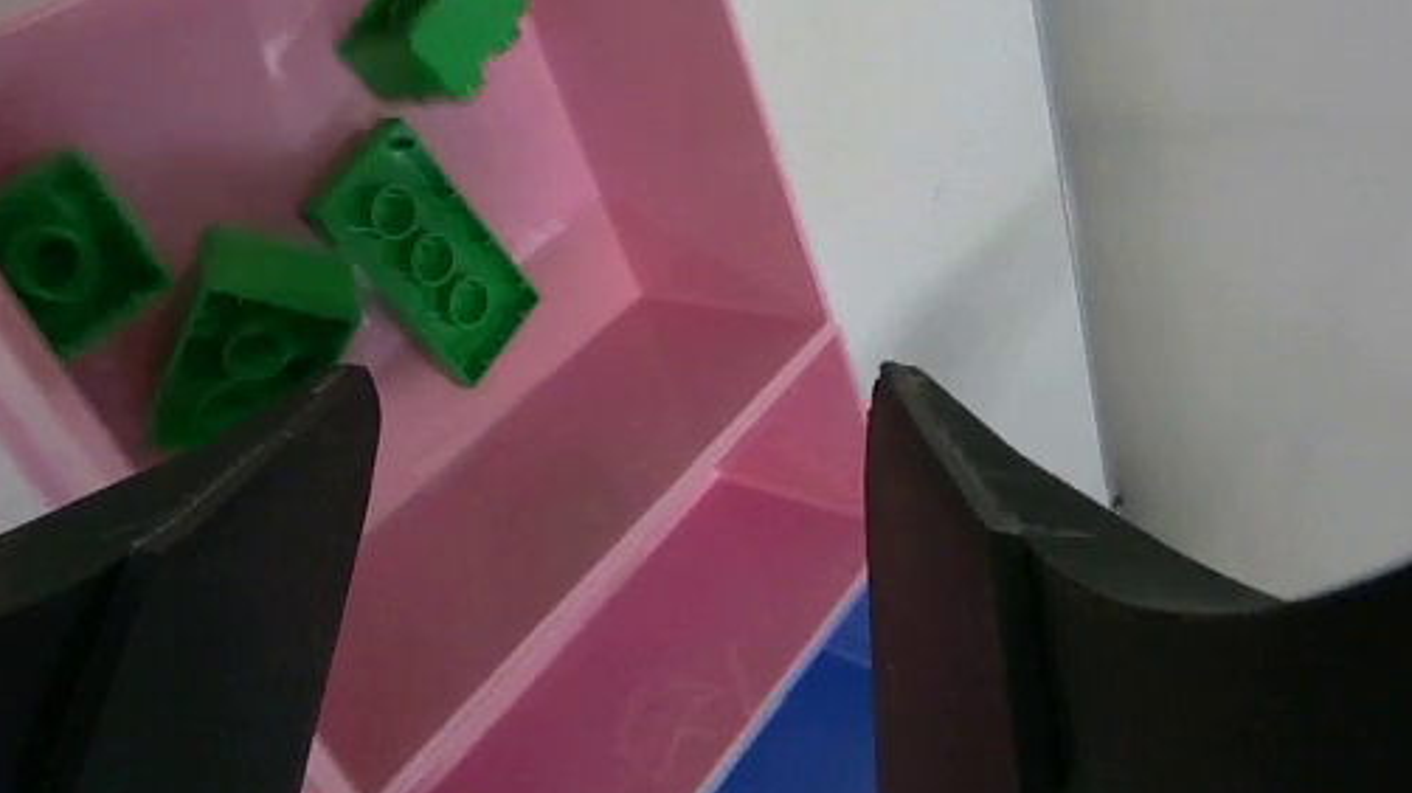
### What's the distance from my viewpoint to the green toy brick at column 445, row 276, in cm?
26.5 cm

